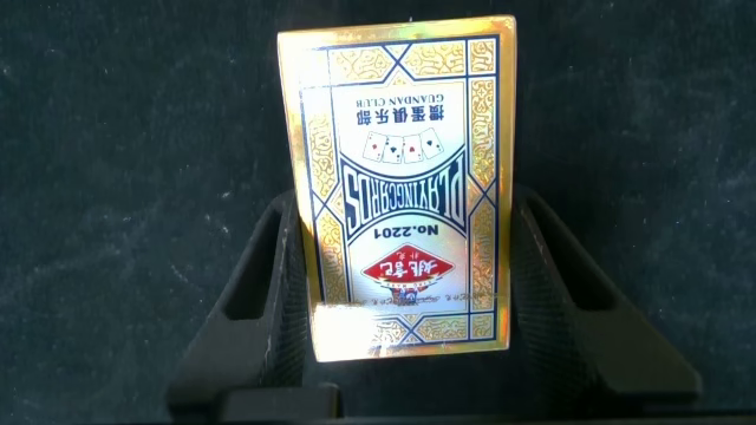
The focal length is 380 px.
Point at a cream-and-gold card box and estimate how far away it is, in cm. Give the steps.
Position in the image: (399, 87)
Endpoints: (296, 197), (511, 182)
Apparent size = sqrt((511 - 296)^2 + (197 - 182)^2) = 216 px
Physical size ≈ 6.0 cm
Depth = focal length * physical size / apparent size = 380 * 6.0 / 216 = 10.6 cm
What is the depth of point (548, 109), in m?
0.11
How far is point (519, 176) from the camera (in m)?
0.12
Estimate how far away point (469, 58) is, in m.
0.10
